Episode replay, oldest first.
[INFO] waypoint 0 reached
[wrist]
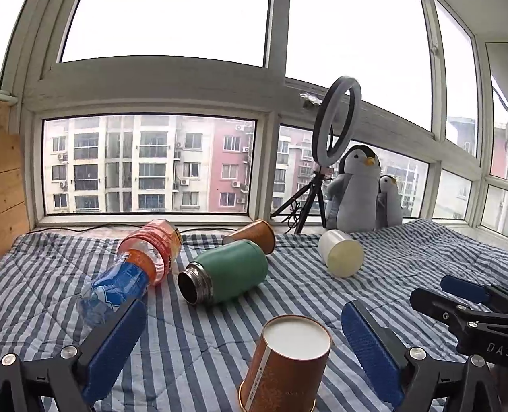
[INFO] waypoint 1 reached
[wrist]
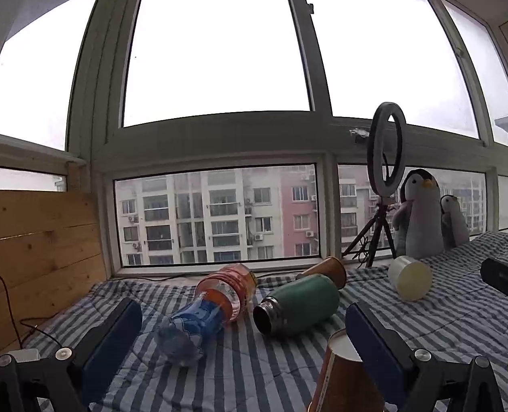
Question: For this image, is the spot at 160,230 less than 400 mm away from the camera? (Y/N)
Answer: N

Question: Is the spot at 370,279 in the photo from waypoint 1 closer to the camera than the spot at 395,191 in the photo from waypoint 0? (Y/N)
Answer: Y

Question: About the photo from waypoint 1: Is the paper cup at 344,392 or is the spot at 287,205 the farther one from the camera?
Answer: the spot at 287,205

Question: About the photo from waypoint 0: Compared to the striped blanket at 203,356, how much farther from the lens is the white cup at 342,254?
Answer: 201 mm

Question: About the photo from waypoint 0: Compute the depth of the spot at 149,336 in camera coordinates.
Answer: 232 mm

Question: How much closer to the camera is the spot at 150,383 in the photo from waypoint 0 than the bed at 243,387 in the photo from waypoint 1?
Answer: 36 mm

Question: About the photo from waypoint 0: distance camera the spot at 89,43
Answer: 452 mm

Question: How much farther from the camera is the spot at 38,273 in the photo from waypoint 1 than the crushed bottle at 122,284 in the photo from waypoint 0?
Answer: 105 mm

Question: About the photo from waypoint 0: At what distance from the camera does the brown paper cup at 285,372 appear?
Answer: 136 mm

